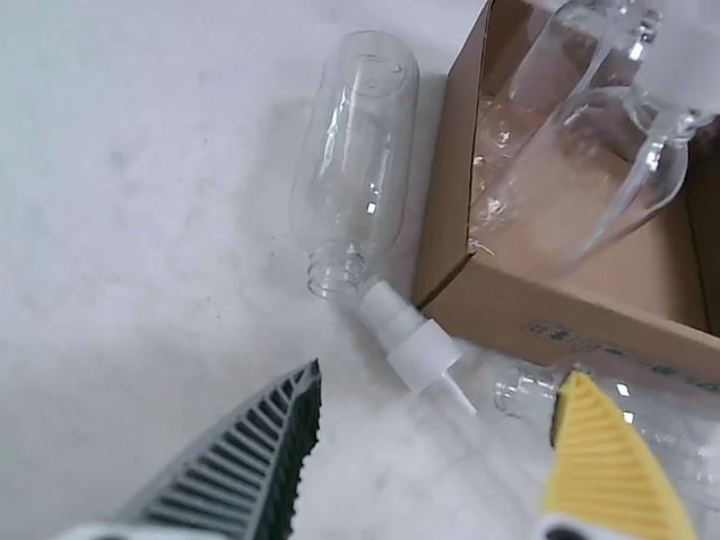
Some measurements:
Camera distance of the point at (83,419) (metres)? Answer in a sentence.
It's about 0.16 m away.
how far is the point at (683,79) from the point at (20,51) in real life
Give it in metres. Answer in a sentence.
My estimate is 0.24 m.
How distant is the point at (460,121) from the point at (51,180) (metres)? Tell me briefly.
About 0.16 m apart.
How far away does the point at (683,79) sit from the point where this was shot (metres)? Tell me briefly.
About 0.12 m.
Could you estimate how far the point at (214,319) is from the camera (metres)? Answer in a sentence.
Its depth is about 0.18 m.
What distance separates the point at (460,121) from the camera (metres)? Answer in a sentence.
Its depth is about 0.22 m.
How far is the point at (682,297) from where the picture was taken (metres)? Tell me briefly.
Roughly 0.25 m.
